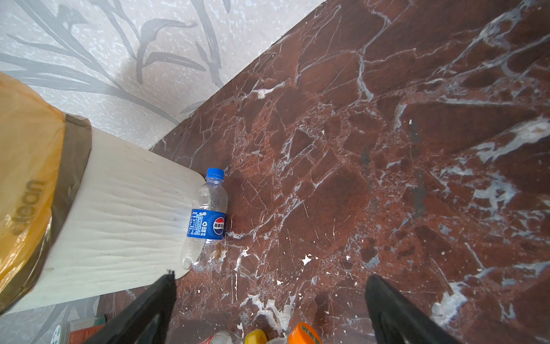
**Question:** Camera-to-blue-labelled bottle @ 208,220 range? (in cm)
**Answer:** 30.7

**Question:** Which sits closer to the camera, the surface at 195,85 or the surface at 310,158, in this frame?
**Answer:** surface at 310,158

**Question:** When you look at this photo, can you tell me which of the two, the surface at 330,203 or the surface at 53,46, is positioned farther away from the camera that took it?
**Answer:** surface at 53,46

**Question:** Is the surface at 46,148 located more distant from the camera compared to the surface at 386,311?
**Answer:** yes

